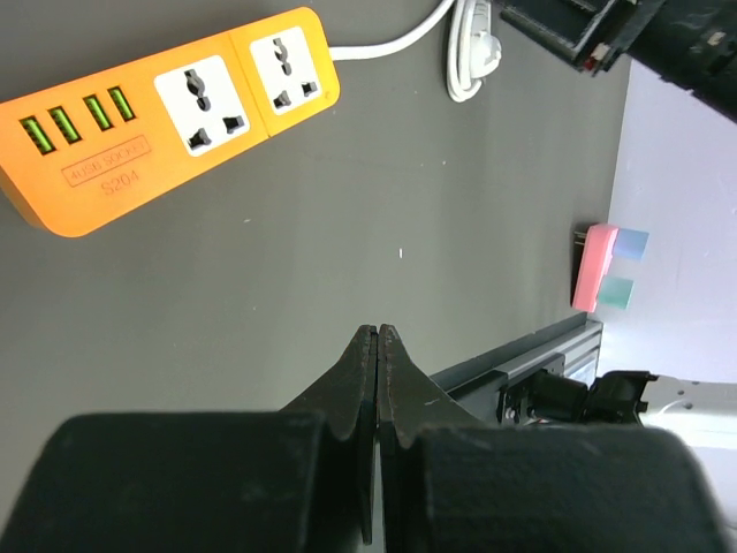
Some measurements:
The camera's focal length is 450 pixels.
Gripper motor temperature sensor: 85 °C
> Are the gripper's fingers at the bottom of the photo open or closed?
Closed
> How far into the scene is the orange strip at pixel column 161, row 115, counting from the camera in millimetres? Return JSON.
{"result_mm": 179}
> From the spot at pixel column 471, row 393, how far is the orange strip at pixel column 161, row 115 in millimetres? Return JSON.
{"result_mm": 413}
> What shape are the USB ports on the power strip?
The USB ports are narrow rectangles.
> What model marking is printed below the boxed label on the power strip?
The marking S204 is printed below the boxed label.
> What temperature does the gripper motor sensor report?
The gripper motor sensor reports 85 °C.
